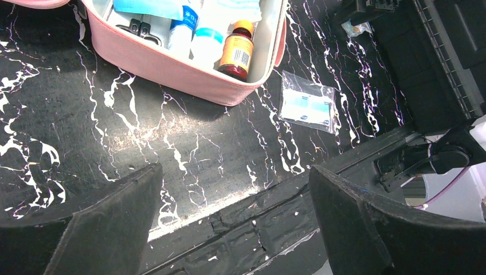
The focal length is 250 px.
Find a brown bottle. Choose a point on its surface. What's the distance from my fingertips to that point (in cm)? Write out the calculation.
Where the fingertips would meet: at (234, 169), depth ≈ 14.9 cm
Brown bottle: at (238, 43), depth ≈ 35.0 cm
Forward = object depth − fingertip depth = 35.0 − 14.9 = 20.1 cm
Right of the fingertips ≈ 0.3 cm
Down from the fingertips ≈ -15.4 cm
Distance = √(forward² + right² + down²) = √(20.1² + 0.3² + (-15.4)²) = 25.3 cm
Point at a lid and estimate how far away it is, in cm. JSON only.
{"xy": [243, 24], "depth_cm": 37.2}
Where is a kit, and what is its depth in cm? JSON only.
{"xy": [127, 46], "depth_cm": 26.9}
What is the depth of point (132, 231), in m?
0.108
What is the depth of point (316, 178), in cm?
13.7
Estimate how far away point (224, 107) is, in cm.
37.7
